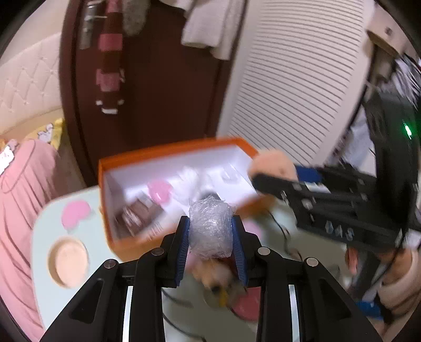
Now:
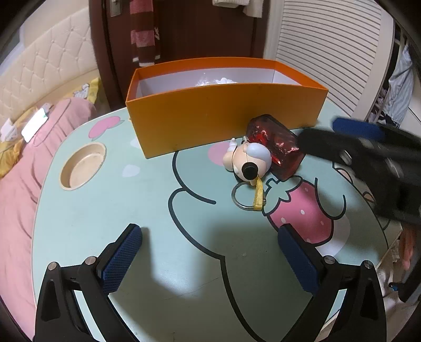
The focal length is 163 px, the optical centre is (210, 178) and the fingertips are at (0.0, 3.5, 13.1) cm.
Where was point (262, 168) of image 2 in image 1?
[224, 283]
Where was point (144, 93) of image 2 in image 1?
[112, 190]
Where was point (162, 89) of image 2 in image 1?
[128, 182]
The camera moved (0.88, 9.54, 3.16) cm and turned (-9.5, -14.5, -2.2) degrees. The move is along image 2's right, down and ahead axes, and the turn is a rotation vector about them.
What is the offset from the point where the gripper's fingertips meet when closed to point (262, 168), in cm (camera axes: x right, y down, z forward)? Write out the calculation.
Same point in image 1: (224, 283)
Lens distortion: too large to triangulate
Depth by eye ≈ 11.9 cm
Right of the camera = (x - centre x) * depth / focal length = (262 - 210) * 11.9 / 163 = 3.8 cm
Down from the camera = (y - centre y) * depth / focal length = (168 - 178) * 11.9 / 163 = -0.7 cm
Offset = (right, down, depth) - fingertips = (3.8, -0.7, 11.9) - (0.0, 3.5, 13.1) = (3.8, -4.2, -1.2) cm
Is that point where the fingertips would close? no
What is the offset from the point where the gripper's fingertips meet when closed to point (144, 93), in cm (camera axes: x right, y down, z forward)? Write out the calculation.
Same point in image 1: (112, 190)
Lens distortion: too large to triangulate
Depth by eye ≈ 20.5 cm
Right of the camera ≈ -9.9 cm
Down from the camera ≈ -12.7 cm
Offset = (right, down, depth) - fingertips = (-9.9, -12.7, 20.5) - (0.0, 3.5, 13.1) = (-9.9, -16.2, 7.4) cm
Is that point where the fingertips would close? no
